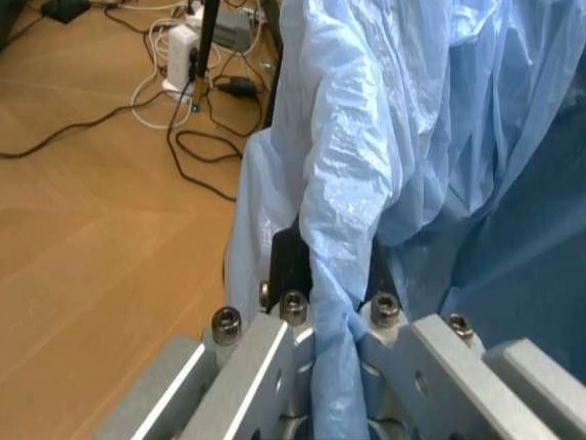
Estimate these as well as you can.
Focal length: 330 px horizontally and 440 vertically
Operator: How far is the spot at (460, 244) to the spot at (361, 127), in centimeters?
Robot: 13.8 centimeters or so.
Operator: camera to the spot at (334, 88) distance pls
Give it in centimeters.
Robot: Around 11.5 centimeters.
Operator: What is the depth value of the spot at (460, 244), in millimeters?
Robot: Close to 214 millimeters.
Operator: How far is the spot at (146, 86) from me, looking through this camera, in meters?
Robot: Around 1.075 meters.
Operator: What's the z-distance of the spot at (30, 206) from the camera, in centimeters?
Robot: The spot at (30, 206) sits about 70.7 centimeters away.
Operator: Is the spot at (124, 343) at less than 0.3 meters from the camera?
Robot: Nope.
